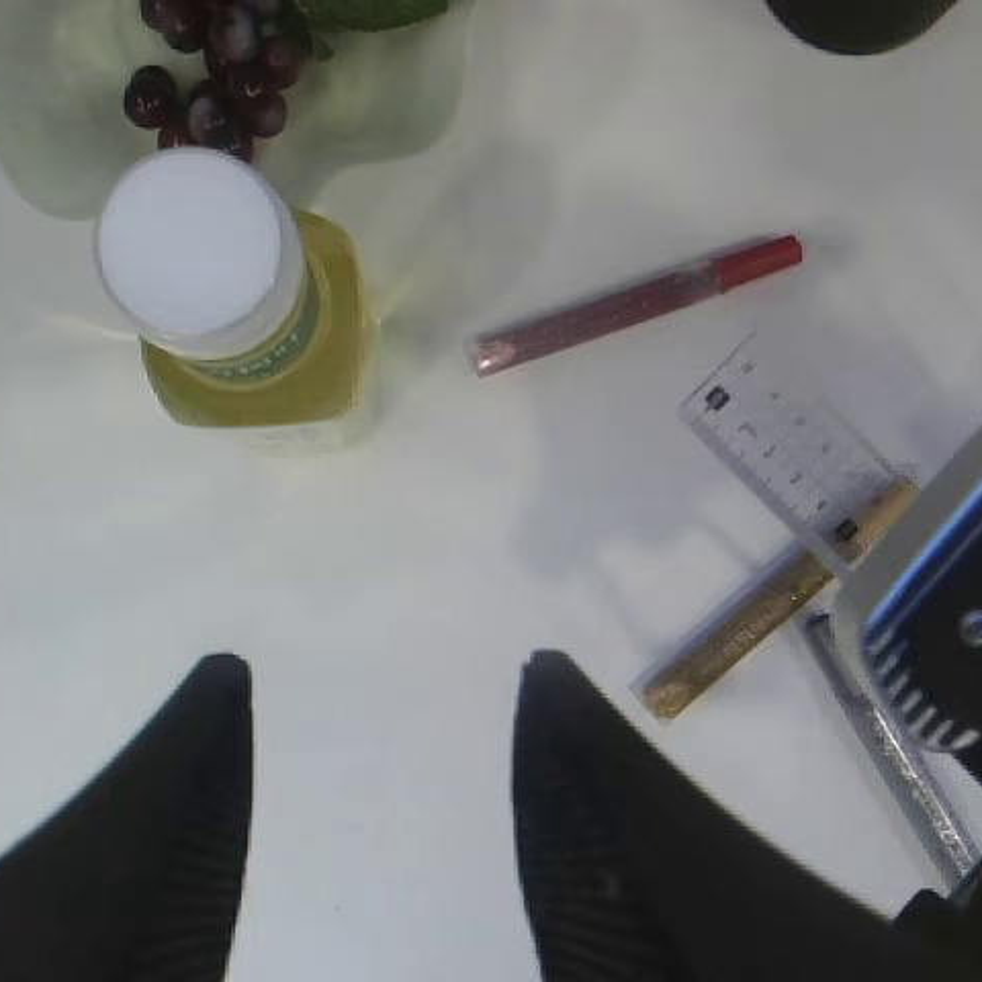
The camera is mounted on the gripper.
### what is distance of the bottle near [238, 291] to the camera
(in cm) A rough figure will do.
20 centimetres.

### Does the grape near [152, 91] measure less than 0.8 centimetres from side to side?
No.

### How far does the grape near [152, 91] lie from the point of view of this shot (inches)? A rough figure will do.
15 inches.

